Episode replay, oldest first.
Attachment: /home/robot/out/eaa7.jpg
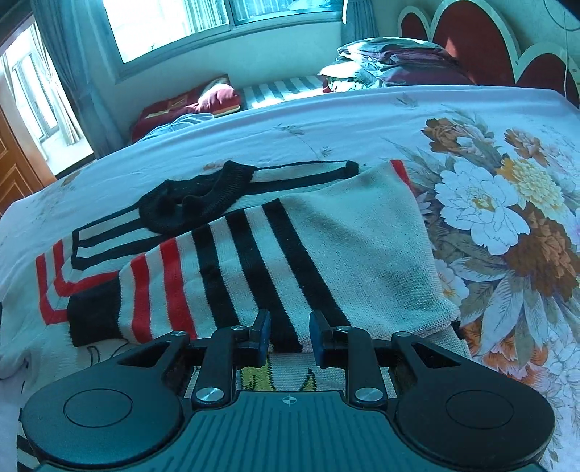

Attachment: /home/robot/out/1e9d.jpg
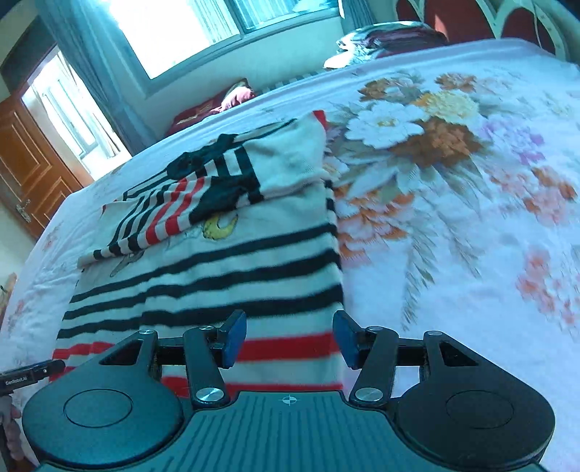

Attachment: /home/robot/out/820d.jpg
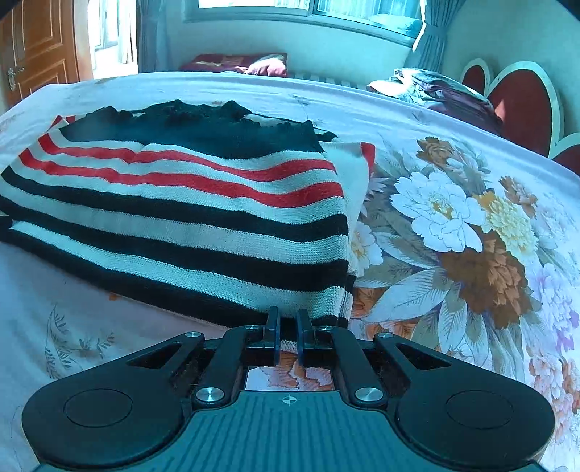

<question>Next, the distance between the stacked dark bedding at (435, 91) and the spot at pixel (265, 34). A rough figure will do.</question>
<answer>125 centimeters</answer>
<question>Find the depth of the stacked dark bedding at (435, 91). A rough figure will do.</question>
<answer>81 centimeters</answer>
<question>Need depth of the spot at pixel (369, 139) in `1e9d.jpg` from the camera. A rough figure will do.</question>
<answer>33 centimeters</answer>
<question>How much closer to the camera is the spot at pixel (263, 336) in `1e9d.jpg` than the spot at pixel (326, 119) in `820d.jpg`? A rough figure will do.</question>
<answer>17 centimeters</answer>
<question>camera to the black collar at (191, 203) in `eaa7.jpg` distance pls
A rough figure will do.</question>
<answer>29 centimeters</answer>
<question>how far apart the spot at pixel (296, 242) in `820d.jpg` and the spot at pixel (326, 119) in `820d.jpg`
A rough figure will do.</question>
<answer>27 centimeters</answer>
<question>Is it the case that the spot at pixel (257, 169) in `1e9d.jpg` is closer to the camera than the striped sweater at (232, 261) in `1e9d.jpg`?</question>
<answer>no</answer>
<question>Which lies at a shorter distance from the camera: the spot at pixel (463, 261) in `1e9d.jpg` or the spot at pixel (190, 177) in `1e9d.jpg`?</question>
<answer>the spot at pixel (463, 261) in `1e9d.jpg`</answer>
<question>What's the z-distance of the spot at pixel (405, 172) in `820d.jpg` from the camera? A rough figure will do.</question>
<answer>30 centimeters</answer>
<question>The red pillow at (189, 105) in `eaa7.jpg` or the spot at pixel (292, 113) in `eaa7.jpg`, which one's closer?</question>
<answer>the spot at pixel (292, 113) in `eaa7.jpg`</answer>
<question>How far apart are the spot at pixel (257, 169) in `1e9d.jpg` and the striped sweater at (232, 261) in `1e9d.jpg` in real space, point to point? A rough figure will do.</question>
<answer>16 centimeters</answer>
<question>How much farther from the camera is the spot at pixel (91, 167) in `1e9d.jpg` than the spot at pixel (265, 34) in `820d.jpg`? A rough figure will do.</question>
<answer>178 centimeters</answer>
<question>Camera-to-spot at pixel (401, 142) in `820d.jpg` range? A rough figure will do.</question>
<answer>35 centimeters</answer>
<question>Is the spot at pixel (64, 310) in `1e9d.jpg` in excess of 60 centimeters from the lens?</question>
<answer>no</answer>
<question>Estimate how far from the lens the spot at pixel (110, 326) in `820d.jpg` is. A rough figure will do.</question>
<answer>14 centimeters</answer>
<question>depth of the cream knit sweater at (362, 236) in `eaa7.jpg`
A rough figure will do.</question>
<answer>22 centimeters</answer>
